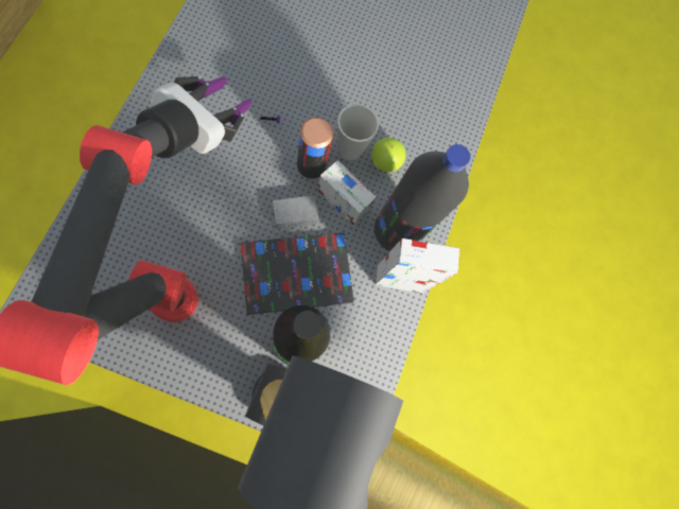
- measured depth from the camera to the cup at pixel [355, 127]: 898 millimeters
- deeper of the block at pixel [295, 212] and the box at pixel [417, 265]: The block
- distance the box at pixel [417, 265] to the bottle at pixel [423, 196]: 105 millimeters
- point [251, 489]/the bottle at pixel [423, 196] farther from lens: The bottle at pixel [423, 196]
